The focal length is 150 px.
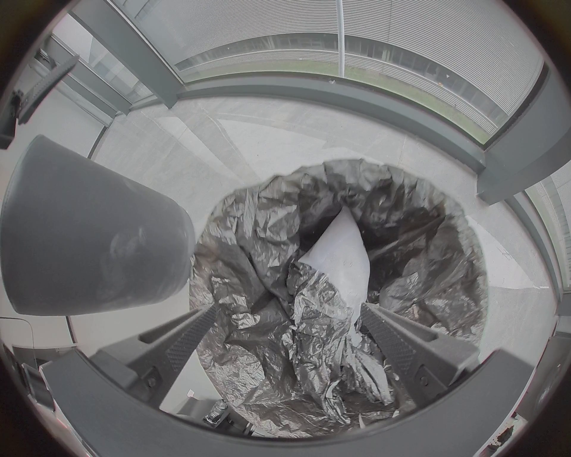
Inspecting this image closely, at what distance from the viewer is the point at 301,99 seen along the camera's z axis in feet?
1.262

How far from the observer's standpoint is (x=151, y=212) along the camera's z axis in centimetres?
25.7

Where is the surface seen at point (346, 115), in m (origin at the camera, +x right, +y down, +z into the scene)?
(0.167, -0.313, 0.344)

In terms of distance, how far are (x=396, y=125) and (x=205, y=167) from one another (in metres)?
0.558

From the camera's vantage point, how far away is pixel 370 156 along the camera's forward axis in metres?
0.315

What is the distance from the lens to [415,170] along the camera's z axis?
0.933 feet

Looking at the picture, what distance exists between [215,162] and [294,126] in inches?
9.88

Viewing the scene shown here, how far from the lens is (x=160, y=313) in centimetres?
38.3

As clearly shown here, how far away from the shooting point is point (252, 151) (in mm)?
390

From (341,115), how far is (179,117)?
711 millimetres

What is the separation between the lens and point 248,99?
438mm

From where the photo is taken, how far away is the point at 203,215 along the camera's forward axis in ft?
1.295

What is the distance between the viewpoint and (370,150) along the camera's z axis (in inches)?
12.46

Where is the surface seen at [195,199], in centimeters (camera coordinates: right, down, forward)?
(-26.2, -9.0, 41.1)

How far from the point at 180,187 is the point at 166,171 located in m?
0.146

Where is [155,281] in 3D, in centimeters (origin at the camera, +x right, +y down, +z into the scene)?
(-28.2, 11.3, 26.6)

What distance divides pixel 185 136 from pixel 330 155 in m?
0.560

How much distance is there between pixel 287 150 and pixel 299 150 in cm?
3.1
